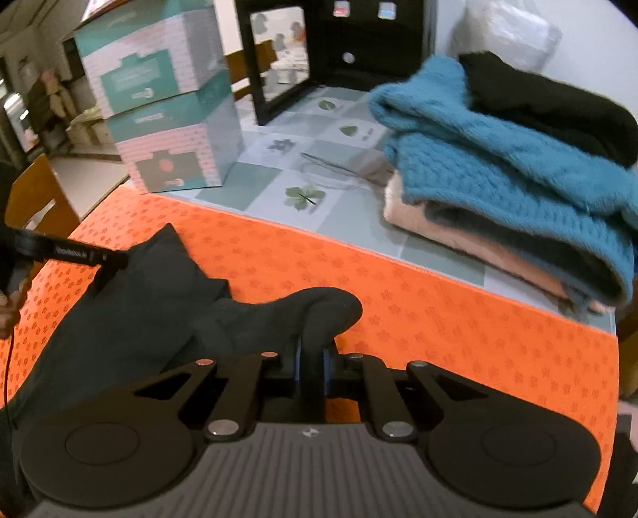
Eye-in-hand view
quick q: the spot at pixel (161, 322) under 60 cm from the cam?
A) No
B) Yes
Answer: B
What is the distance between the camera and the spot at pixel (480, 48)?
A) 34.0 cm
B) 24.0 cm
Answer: A
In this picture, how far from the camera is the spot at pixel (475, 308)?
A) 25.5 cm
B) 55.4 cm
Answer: A
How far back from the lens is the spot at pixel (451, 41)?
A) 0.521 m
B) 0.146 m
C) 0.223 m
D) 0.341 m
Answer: A
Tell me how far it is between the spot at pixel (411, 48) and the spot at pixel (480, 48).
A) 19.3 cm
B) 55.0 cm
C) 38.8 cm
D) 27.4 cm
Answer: A
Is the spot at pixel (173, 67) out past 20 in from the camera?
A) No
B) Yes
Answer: A
